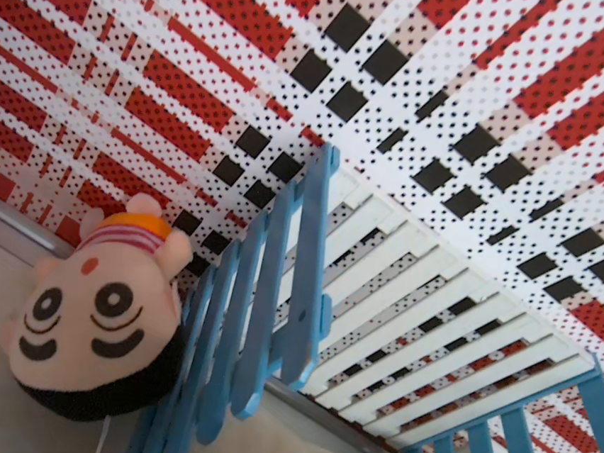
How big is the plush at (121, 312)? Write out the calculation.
Actual size ≈ 14.2 cm
Opposite edges: (26, 392), (192, 253)
Size in the image = √((192 − 26)² + (392 − 253)²) = 217 px
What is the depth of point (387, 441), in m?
0.505
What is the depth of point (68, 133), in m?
0.383
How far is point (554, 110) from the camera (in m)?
0.286
